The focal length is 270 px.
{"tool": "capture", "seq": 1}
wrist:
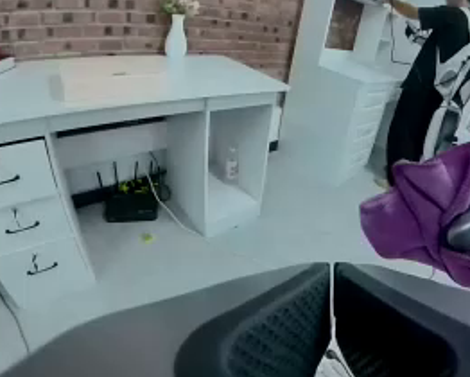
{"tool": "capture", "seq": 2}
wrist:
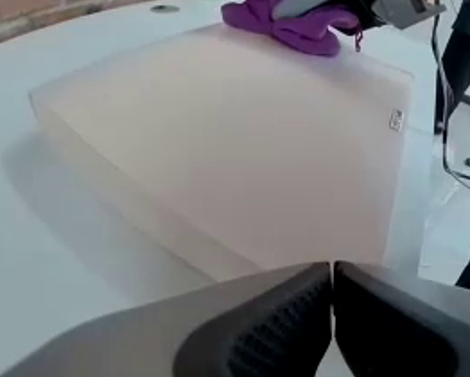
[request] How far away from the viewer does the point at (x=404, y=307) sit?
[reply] The camera is 0.07 metres from the point at (x=404, y=307).
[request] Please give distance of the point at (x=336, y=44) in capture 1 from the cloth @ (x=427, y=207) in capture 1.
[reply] About 2.13 metres apart.
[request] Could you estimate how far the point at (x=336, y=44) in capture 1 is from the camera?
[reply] I'd estimate 1.84 metres.
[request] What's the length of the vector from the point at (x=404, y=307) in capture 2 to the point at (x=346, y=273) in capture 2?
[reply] Straight line: 0.03 metres.
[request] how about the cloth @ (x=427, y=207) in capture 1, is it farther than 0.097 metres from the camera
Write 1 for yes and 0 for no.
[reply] 1
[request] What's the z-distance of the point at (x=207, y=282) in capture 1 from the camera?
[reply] It's 1.26 metres away.
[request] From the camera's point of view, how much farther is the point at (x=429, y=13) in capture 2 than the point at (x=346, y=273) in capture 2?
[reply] That's about 0.09 metres.
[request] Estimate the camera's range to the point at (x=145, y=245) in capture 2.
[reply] 0.19 metres or so.
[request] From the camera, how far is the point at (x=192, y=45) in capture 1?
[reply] The depth is 1.42 metres.
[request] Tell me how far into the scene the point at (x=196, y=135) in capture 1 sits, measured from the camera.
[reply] I'd estimate 1.17 metres.
